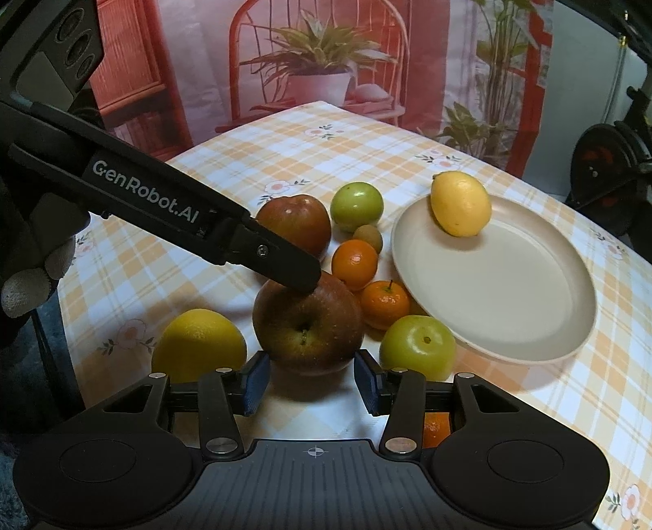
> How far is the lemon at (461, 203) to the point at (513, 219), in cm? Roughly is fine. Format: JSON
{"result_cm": 9}
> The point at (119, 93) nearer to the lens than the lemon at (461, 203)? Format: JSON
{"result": false}
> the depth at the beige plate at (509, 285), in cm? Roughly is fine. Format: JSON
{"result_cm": 22}
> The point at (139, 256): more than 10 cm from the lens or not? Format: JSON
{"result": true}
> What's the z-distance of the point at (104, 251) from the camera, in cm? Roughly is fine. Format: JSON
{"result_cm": 30}
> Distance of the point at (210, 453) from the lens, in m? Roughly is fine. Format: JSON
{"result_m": 0.06}
